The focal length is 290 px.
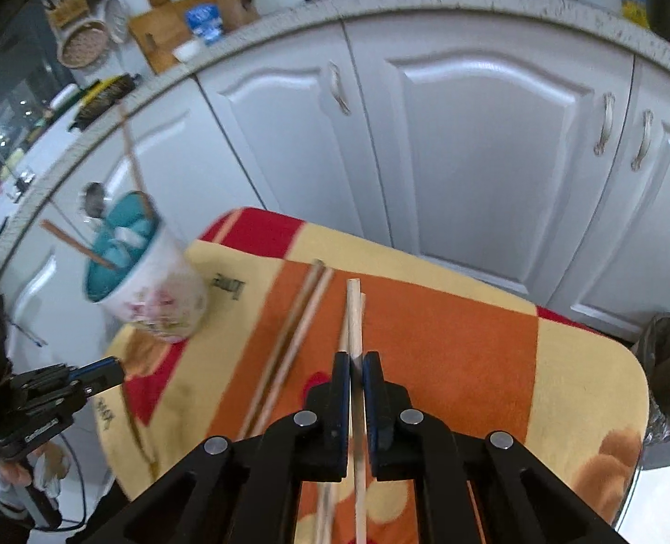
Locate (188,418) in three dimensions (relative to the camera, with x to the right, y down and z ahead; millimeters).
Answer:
(-147, 142, 230)

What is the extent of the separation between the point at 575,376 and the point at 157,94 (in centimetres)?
87.3

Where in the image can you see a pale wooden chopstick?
(354, 317)

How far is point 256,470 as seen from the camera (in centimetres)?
5.6

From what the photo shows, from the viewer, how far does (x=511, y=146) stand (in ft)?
1.209

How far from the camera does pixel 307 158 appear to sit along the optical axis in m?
0.661

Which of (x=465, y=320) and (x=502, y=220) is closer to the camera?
(x=465, y=320)

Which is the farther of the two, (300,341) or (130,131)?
(130,131)

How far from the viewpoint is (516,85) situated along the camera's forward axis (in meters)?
0.285

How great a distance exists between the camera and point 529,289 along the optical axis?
593 mm

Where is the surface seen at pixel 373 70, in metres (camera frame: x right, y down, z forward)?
(0.059, -0.339, 0.393)

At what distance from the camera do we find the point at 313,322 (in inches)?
10.29

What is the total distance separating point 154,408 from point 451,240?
2.127 ft

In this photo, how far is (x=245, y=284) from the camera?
31.8 centimetres

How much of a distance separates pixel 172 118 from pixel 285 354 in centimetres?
67.2

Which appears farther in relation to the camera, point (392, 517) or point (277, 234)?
point (277, 234)

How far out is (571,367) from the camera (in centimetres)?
16.4

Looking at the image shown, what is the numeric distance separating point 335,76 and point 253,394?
0.498 meters
